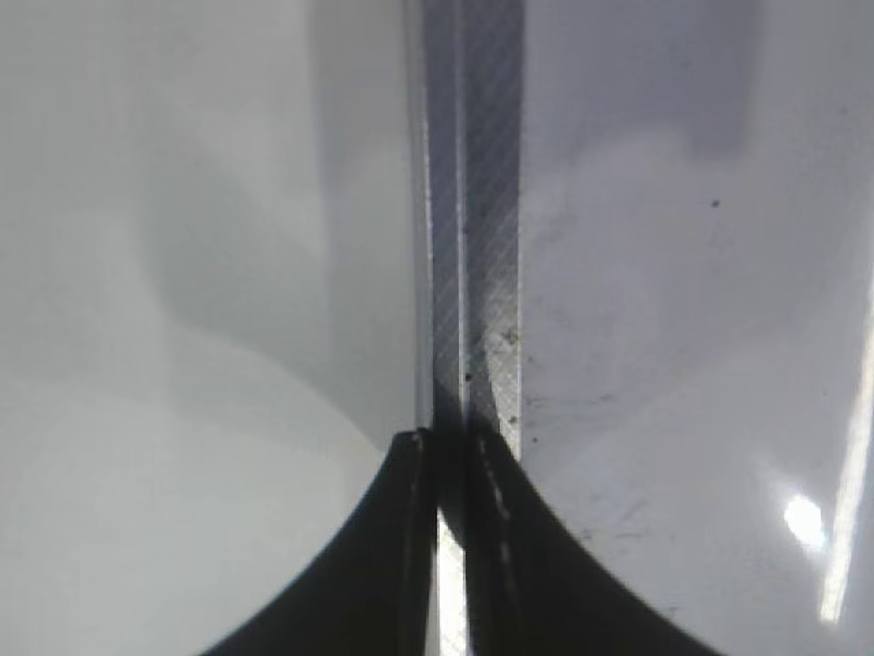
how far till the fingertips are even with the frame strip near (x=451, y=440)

About 8 millimeters.

